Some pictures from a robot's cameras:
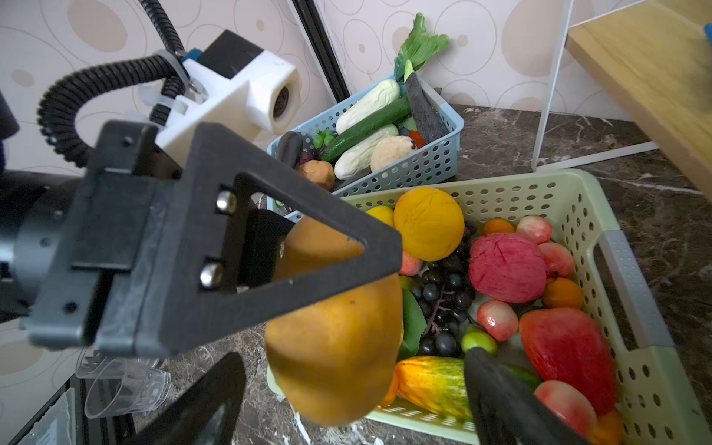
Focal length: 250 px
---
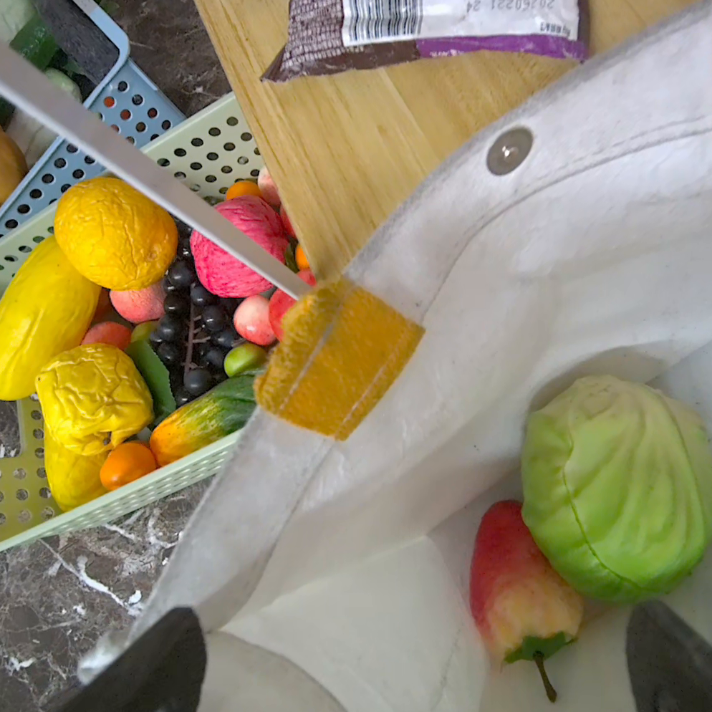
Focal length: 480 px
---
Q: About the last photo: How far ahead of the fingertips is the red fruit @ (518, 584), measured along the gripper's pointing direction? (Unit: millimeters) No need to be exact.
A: around 105 millimeters
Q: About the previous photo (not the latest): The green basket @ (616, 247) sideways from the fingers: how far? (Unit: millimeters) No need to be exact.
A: 200 millimeters to the right
